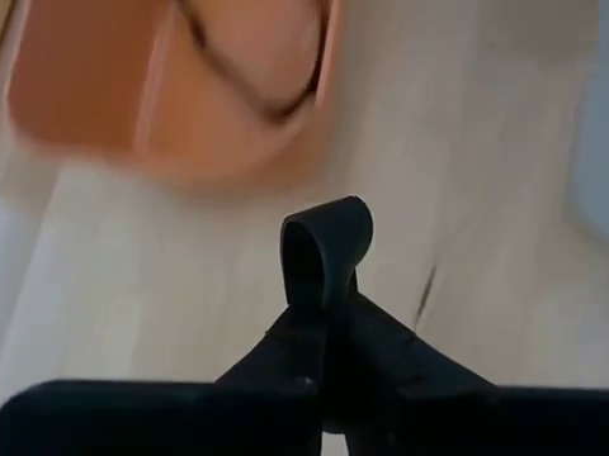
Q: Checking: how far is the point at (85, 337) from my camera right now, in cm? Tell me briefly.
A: Looking through the camera, the point at (85, 337) is about 23.2 cm away.
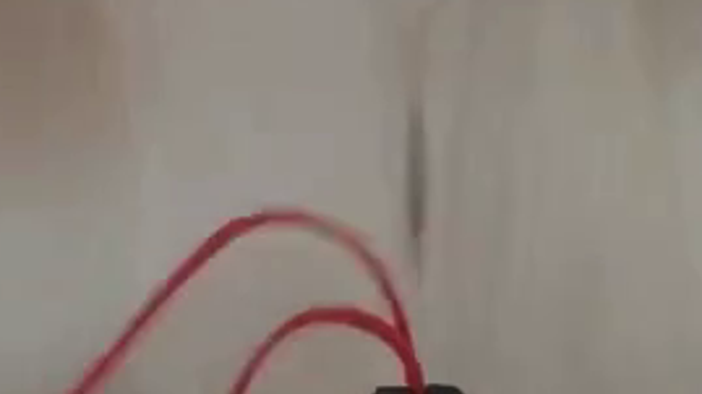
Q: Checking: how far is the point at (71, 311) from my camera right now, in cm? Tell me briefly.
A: Looking through the camera, the point at (71, 311) is about 13.5 cm away.
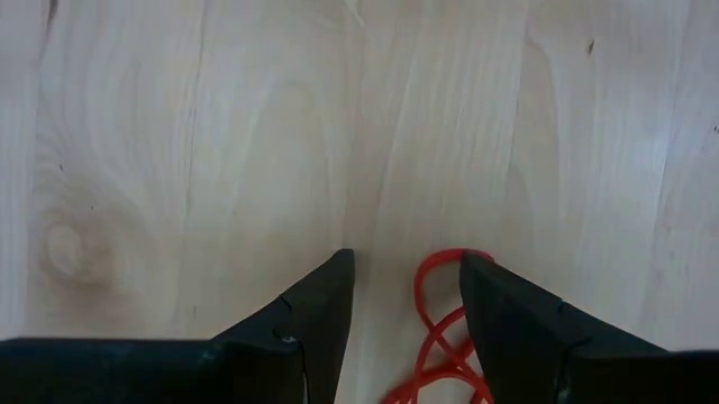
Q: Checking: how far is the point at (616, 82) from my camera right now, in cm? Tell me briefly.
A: Looking through the camera, the point at (616, 82) is about 10.3 cm away.
